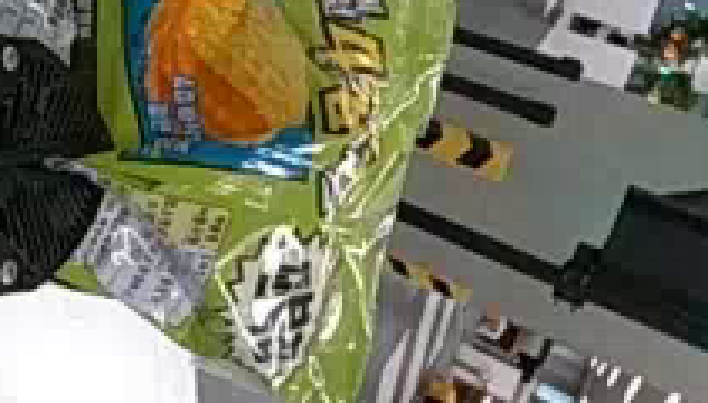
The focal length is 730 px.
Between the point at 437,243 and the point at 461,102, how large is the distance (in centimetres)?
55.0

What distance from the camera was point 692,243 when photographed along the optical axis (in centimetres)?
162.8

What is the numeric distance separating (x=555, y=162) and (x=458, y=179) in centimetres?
34.6

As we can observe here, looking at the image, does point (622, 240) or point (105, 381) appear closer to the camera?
point (105, 381)

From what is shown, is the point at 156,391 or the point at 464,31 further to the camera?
the point at 464,31

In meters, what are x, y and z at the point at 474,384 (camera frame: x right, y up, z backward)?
(1.684, -2.565, -10.447)

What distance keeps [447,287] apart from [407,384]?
561.8cm

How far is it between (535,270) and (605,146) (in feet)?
3.83

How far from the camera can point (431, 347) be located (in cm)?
888.0

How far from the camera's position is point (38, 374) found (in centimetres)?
64.9

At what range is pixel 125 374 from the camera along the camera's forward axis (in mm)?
791

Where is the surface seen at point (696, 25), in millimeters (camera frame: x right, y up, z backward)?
(4606, 2388, -9849)

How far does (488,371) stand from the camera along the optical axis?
1023.0cm

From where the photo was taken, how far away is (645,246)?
1666mm

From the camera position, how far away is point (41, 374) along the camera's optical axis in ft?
2.14

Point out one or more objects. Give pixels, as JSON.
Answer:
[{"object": "green bag", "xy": [387, 82]}]

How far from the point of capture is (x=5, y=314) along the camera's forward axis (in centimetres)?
57.2

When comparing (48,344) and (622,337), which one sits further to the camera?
(622,337)
